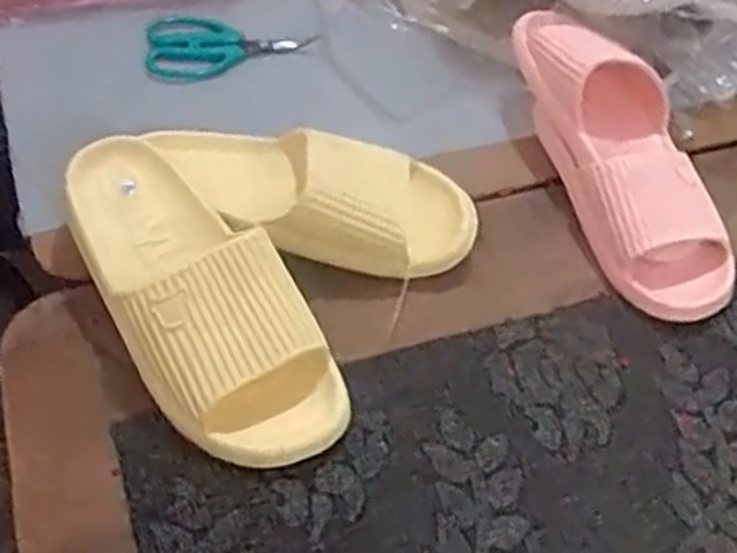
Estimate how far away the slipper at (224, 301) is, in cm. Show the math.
Opposite edges: (122, 136), (288, 466)
Actual size across the view ≈ 23.8 cm
Apparent size = √((288 − 122)² + (466 − 136)²) = 369 px
Focal length ≈ 970 px
Distance from the camera = focal length × actual size / apparent size = 970 × 23.8 / 369 = 62.6 cm
